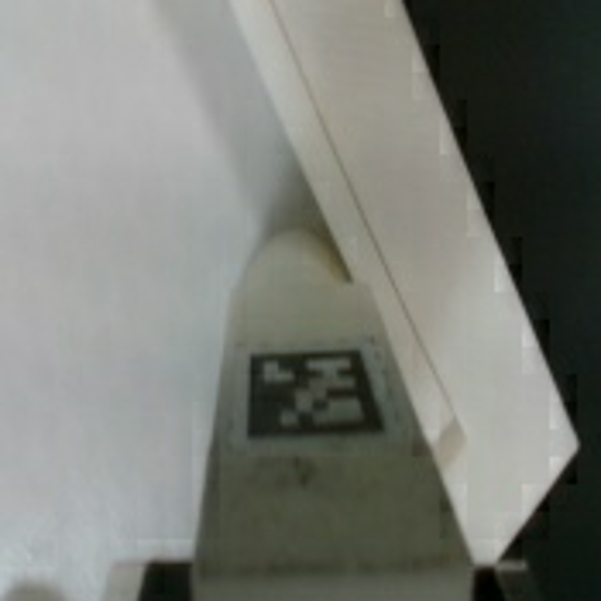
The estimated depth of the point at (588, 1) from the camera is 5.6 in.
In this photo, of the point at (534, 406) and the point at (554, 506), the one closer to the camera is the point at (534, 406).
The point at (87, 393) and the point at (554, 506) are 5.4 in apart.
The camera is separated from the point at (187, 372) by 5.8 in.
